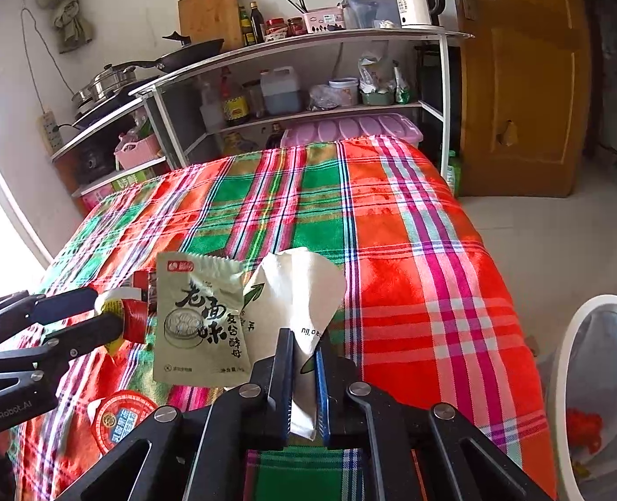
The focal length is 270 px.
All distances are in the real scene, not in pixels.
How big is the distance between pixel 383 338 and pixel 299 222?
136mm

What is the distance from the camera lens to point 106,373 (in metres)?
0.153

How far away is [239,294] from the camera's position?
5.39 inches

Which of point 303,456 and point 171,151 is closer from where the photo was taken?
point 303,456

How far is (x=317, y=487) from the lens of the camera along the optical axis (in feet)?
0.301

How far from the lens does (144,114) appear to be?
2.735 ft

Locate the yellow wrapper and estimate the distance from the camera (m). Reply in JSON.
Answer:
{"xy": [118, 307], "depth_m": 0.134}

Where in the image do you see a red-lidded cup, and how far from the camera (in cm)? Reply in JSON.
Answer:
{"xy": [123, 419], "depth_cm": 10.0}

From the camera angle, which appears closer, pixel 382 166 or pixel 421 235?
pixel 421 235

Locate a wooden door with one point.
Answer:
(523, 87)

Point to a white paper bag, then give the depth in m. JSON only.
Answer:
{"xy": [302, 294], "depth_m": 0.121}

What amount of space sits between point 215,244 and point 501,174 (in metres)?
1.260

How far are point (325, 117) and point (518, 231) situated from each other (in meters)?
0.965

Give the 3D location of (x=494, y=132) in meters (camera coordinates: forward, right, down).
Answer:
(0.870, 0.775, -0.507)

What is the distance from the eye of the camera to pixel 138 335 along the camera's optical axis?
5.46 inches

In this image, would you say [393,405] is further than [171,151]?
No

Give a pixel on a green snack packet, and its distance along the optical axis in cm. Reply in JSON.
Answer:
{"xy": [200, 321], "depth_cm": 12.7}

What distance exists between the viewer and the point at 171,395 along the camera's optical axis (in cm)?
13.9

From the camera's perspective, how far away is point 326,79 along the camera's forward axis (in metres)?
1.098

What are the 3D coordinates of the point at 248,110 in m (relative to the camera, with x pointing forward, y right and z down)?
(1.094, -0.264, -0.633)

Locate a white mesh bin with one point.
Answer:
(603,414)

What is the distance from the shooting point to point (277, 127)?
3.831 feet

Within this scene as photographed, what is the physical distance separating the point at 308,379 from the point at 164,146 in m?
1.047
